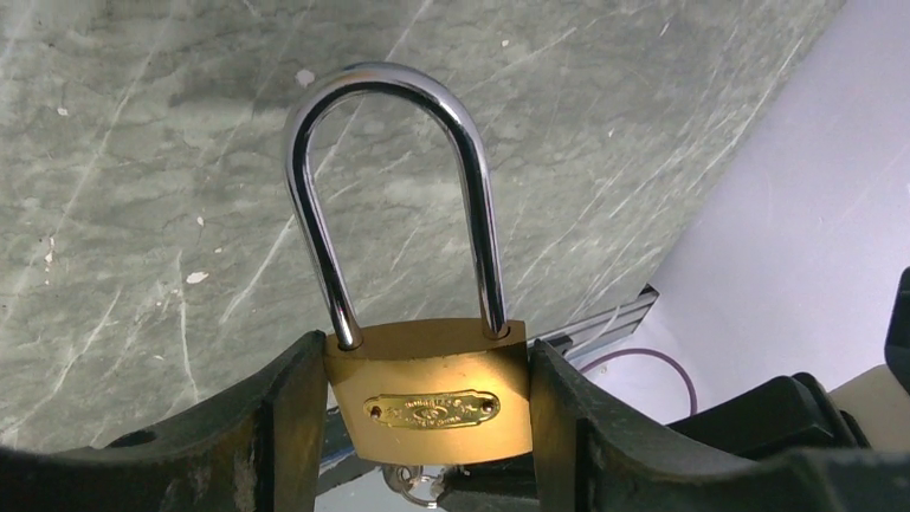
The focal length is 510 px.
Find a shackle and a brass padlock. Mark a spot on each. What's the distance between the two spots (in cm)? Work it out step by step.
Shackle: pixel (395, 79), depth ≈ 9.9 cm
Brass padlock: pixel (430, 381), depth ≈ 13.6 cm
Gap across the image ≈ 6.5 cm
Depth gap = 13.6 - 9.9 = 3.7 cm
Distance = √(gap across the image² + depth gap²) = √(6.5² + 3.7²) = 7.5 cm
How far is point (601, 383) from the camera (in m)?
0.76
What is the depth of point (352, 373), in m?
0.14
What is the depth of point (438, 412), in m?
0.14
